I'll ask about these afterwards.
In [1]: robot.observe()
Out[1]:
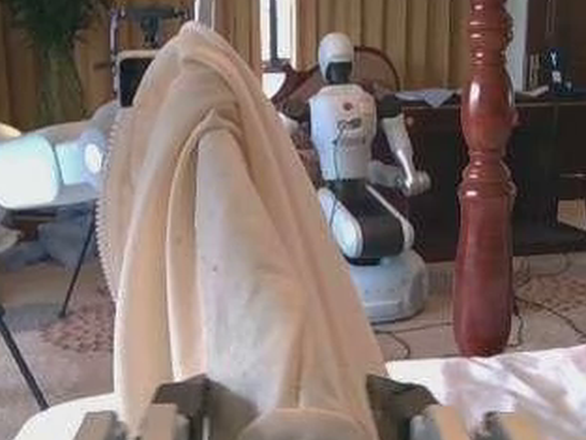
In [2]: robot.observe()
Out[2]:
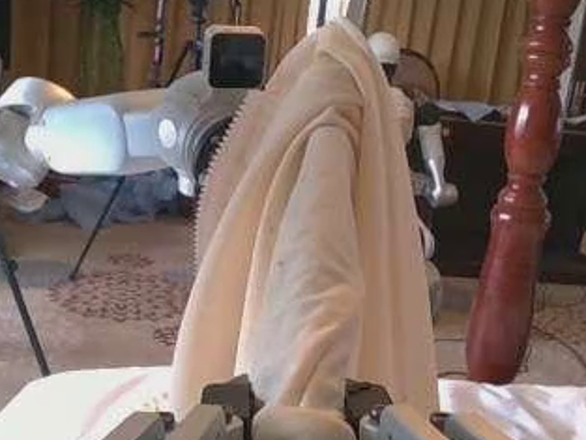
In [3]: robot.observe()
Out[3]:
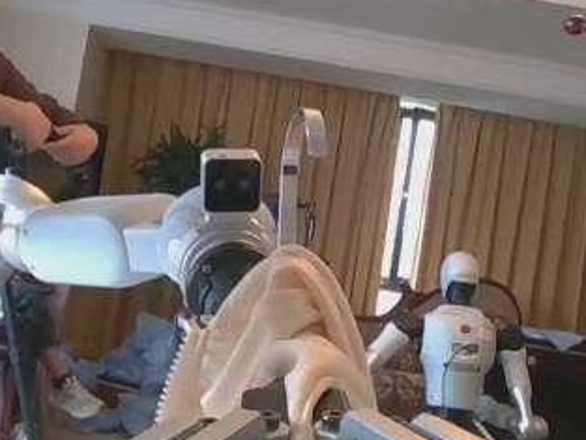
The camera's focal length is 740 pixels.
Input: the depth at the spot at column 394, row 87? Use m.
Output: 4.99 meters
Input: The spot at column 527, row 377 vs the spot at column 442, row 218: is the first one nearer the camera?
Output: yes
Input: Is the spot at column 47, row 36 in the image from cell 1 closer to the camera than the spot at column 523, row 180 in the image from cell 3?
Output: yes
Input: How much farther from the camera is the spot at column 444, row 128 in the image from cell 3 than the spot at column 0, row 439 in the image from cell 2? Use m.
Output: 4.47 meters
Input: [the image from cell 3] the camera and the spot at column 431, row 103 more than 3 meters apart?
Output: yes
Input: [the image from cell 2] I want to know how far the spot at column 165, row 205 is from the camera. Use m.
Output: 4.13 meters
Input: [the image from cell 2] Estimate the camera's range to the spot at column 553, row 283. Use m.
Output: 3.84 meters
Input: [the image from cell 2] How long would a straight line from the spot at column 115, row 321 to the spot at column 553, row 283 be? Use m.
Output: 2.32 meters
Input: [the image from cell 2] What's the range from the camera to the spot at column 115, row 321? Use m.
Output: 2.64 meters
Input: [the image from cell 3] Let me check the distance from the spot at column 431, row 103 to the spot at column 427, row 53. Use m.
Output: 0.71 meters
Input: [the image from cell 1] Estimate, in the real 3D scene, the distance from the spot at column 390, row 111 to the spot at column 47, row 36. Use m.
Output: 2.47 meters
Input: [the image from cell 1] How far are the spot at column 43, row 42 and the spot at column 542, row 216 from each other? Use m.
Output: 3.18 meters
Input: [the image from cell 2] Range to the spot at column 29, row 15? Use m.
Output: 4.76 meters
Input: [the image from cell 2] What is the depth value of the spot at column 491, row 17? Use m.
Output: 5.41 meters
